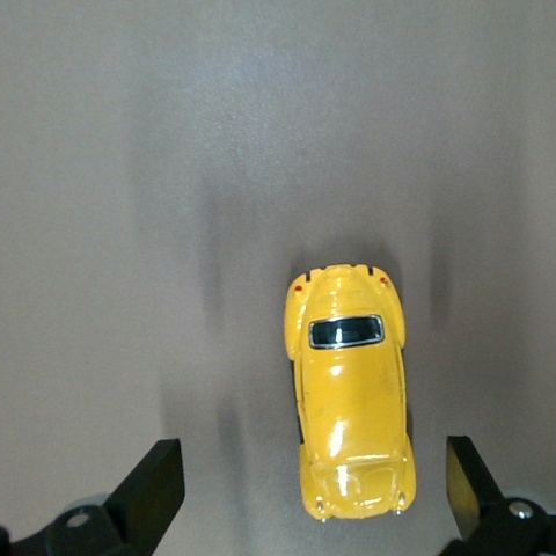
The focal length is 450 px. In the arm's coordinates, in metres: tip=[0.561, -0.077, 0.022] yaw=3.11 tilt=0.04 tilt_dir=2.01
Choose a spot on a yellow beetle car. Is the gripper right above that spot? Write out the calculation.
Yellow beetle car: pixel (344, 319)
Spot straight below the gripper: (316, 436)
Error right in the image ≈ 0.011 m
Error up in the image ≈ 0.043 m
Image right, in the arm's axes = (cos(yaw), sin(yaw)) = (cos(3.11), sin(3.11)) = (-1.000, 0.032)
Image up, in the arm's axes = (-sin(yaw), cos(yaw)) = (-0.032, -1.000)
Move = error right · image right + error up · image up = 0.011 · (-1.000, 0.032) + 0.043 · (-0.032, -1.000) = (-0.012, -0.043) m
Target = tip + move = (0.561, -0.077) + (-0.012, -0.043) = (0.549, -0.120) m
Distance to move = √((-0.012)² + (-0.043)²) = 0.045 m
Lined up (within 0.02 m)? 0.045 ≥ 0.02, so no
